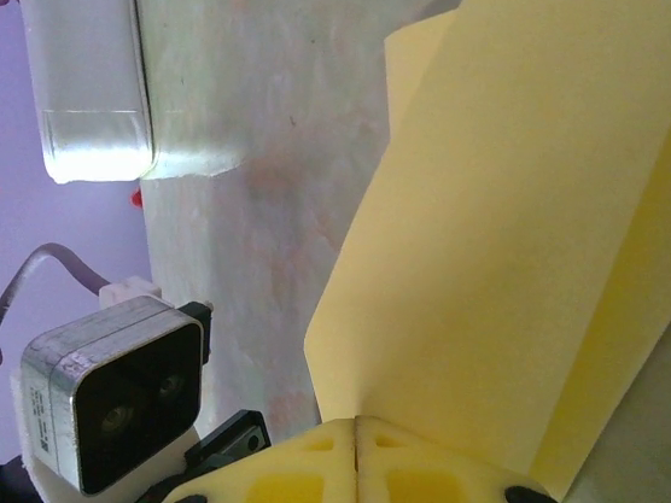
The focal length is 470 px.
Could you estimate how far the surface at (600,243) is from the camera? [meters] About 0.072 m.
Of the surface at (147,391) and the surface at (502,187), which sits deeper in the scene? The surface at (147,391).
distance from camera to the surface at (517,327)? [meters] About 0.083 m.
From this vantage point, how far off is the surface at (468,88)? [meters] About 0.083 m.
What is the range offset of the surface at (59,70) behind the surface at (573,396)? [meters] About 0.337 m.
